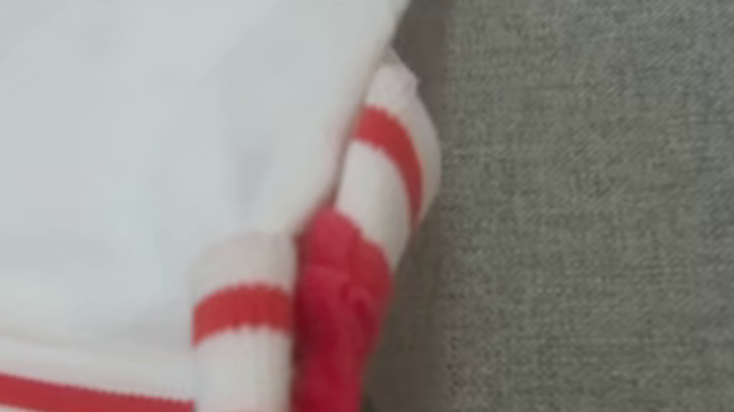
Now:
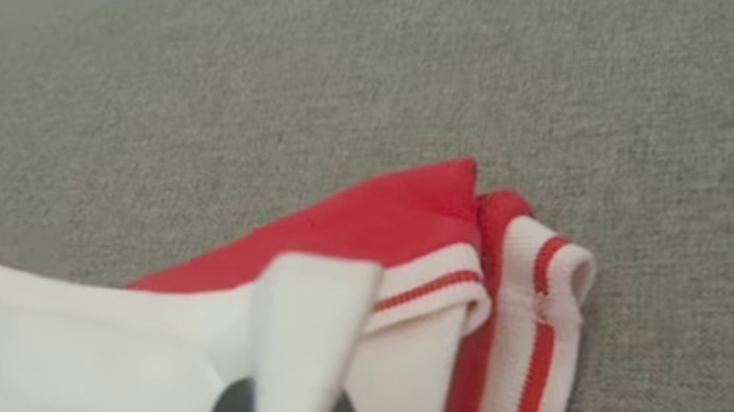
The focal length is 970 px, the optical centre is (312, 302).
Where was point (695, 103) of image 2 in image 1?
out of view
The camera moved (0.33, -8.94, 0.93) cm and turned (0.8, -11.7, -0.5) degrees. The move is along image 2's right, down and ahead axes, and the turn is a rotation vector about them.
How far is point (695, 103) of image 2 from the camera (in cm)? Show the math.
Same point in image 1: out of view, so can't triangulate
Estimated depth ~ 17.5 cm
